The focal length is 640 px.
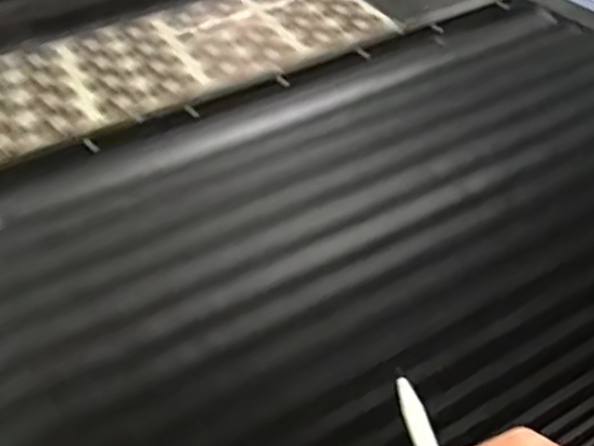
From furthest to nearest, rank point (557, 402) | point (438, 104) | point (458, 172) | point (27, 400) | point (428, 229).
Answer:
point (438, 104) → point (458, 172) → point (428, 229) → point (27, 400) → point (557, 402)

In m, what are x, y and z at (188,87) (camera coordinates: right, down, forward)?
(-0.122, -0.157, 0.761)

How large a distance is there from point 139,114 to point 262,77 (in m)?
0.142

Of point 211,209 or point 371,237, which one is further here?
point 211,209

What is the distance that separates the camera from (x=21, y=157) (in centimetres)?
71.2

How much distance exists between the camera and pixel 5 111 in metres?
0.776

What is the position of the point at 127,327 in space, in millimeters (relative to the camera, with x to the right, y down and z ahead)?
(-127, 78, 526)

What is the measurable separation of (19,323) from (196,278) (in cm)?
13.4

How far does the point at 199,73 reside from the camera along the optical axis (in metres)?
0.782

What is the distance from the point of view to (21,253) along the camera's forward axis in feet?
1.978

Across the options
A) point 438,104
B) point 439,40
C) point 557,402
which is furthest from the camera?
point 439,40

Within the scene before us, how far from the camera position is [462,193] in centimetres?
57.0

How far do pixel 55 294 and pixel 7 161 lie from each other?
21.2cm

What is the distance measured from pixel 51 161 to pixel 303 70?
0.953 feet

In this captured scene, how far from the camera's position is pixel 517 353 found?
1.446 ft

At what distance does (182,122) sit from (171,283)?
0.764 ft

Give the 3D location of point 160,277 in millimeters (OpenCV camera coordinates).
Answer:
(-112, 45, 573)

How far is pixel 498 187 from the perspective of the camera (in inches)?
22.03

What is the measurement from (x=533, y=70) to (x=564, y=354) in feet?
1.210

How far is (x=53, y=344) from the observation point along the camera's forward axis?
526 mm

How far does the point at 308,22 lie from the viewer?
33.01 inches

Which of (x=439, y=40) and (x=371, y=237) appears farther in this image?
(x=439, y=40)

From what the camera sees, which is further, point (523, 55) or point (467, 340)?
point (523, 55)
